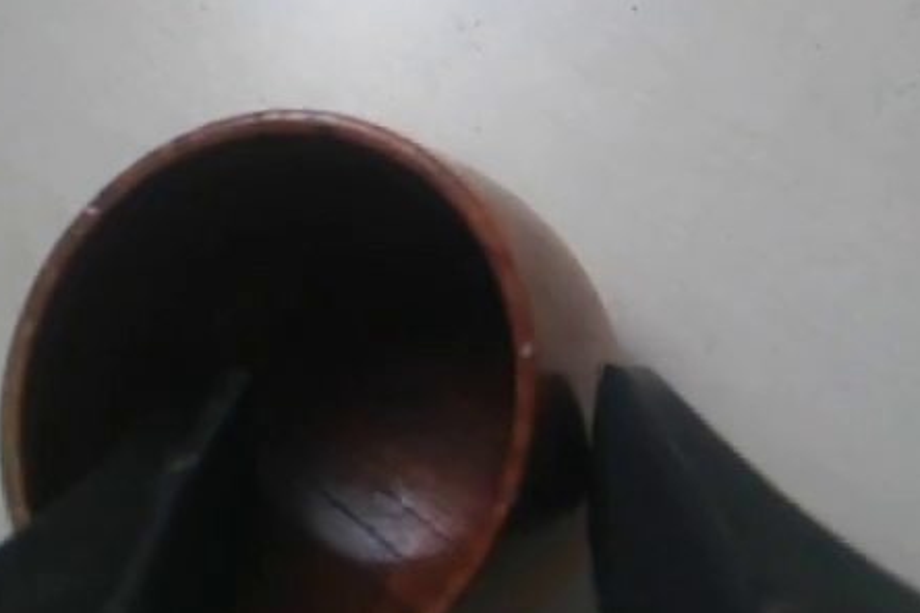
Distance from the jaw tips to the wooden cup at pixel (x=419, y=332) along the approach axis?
5.5 centimetres.
